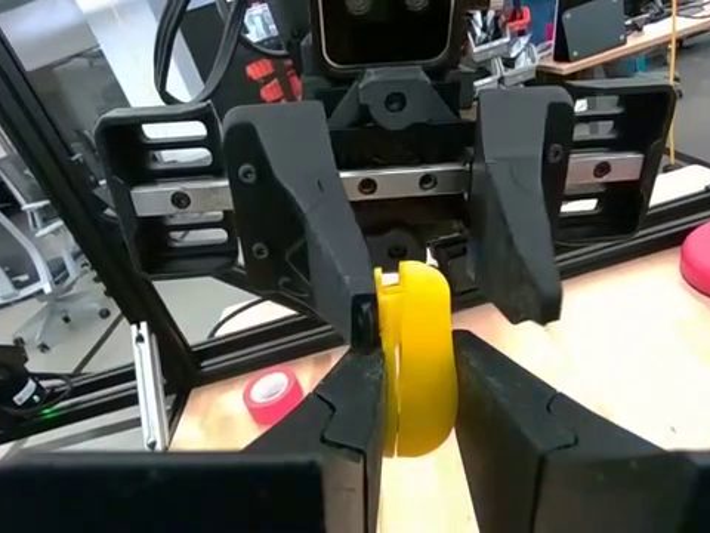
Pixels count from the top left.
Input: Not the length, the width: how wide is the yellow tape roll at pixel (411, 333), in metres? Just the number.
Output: 0.013
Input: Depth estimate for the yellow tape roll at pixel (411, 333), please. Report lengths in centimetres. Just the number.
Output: 8.9
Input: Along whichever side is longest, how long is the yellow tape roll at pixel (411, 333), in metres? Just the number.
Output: 0.038
